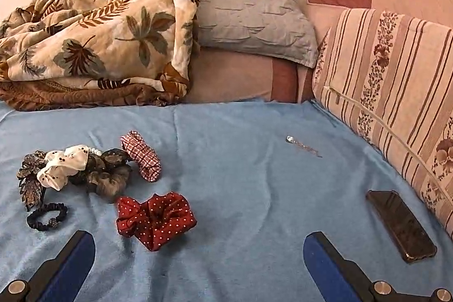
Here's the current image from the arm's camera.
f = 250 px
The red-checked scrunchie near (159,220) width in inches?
3.3 inches

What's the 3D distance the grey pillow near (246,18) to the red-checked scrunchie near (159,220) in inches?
23.5 inches

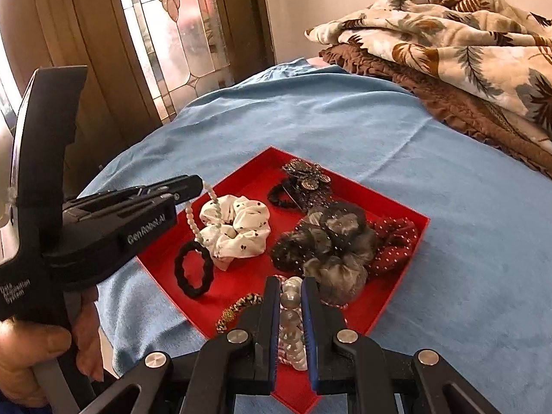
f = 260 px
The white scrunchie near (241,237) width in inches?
3.2 inches

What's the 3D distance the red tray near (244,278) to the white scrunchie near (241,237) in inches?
1.7 inches

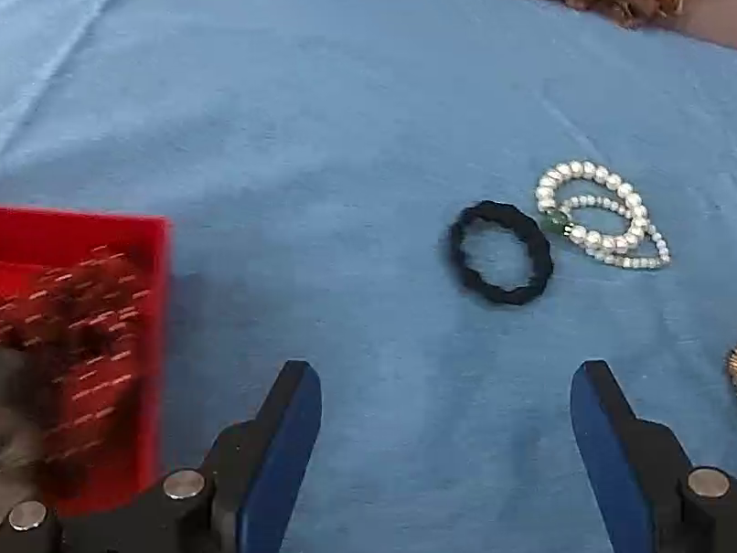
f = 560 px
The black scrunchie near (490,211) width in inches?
2.1 inches

